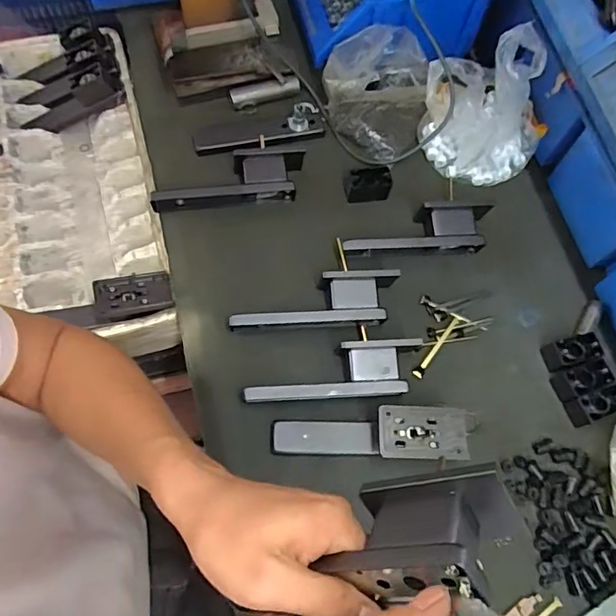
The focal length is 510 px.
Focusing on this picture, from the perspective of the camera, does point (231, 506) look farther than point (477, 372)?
No

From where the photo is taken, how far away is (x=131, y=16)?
0.713 meters

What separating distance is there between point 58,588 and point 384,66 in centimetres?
65.9

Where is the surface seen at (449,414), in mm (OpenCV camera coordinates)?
(135, 103, 490)

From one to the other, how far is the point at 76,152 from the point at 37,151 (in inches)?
2.20

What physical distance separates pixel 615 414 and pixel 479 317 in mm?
168

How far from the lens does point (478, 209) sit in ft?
2.005

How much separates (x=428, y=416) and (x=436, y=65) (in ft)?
1.398

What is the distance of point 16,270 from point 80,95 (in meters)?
0.265

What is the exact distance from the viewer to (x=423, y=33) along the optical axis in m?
0.651

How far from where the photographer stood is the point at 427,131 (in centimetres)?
66.1

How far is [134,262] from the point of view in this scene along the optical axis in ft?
2.126

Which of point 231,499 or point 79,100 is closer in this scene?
point 231,499

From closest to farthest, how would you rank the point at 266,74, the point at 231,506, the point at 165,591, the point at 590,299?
the point at 231,506 → the point at 165,591 → the point at 590,299 → the point at 266,74

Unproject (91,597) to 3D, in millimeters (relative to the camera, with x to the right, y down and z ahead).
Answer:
(-175, 234, 414)

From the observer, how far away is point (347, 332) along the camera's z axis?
0.565m

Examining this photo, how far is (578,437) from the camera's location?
548 millimetres

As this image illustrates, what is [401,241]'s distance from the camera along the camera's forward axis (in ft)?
1.908

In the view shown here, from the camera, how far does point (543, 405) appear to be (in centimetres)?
56.4

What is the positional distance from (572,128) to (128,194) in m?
0.561

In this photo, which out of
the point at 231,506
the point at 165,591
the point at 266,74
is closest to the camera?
the point at 231,506

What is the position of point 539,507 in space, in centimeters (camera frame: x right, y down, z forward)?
(23.1, 19.9, 51.0)

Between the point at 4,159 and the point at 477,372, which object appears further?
the point at 4,159
